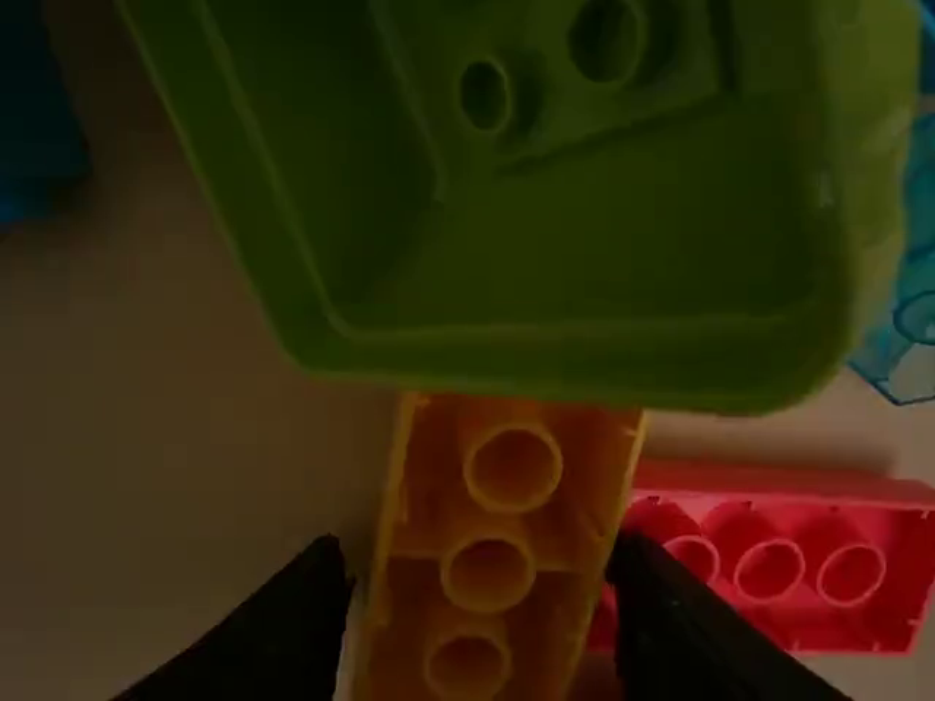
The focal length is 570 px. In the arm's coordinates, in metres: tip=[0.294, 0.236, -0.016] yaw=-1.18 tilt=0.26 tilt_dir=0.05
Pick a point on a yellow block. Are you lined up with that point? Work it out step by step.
Yellow block: at (490, 574)
Going straight down, the gripper lands at: (482, 563)
Offset right in the image ≈ 0.000 m
Offset up in the image ≈ 0.007 m
Image right, in the arm's axes = (cos(yaw), sin(yaw)) = (cos(-1.18), sin(-1.18)) = (0.381, -0.925)
Image up, in the arm's axes = (-sin(yaw), cos(yaw)) = (0.925, 0.381)
Move = offset right × image right + offset up × image up = 0.000 × (0.381, -0.925) + 0.007 × (0.925, 0.381) = (0.006, 0.003) m
Target = tip + move = (0.294, 0.236) + (0.006, 0.003) = (0.300, 0.239) m
Distance to move = √(0.006² + 0.003²) = 0.007 m
Lined up (within 0.02 m)? 0.007 < 0.02, so yes
